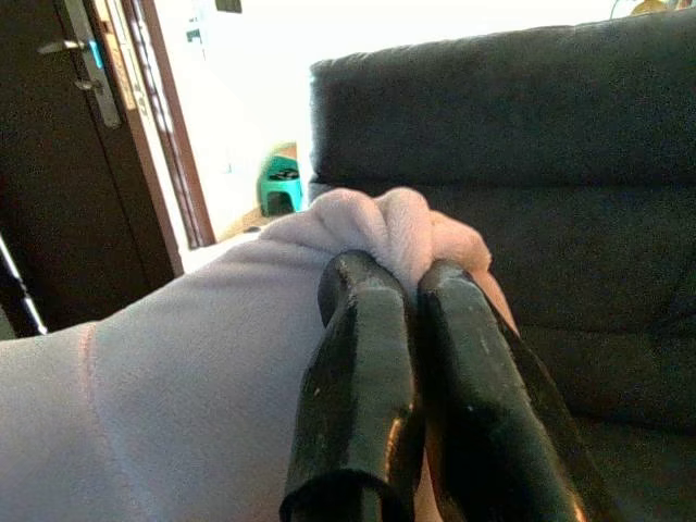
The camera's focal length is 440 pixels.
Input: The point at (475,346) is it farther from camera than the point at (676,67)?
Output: no
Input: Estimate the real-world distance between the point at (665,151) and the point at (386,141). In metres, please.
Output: 0.338 m
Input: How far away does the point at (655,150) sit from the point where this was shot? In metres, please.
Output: 0.509 m
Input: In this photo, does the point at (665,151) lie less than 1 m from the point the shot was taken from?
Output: yes
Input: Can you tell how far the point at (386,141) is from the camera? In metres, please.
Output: 0.637 m
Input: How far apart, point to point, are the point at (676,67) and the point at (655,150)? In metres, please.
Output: 0.088 m
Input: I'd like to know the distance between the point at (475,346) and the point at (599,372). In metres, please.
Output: 0.592 m
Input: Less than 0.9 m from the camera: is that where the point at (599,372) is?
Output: yes
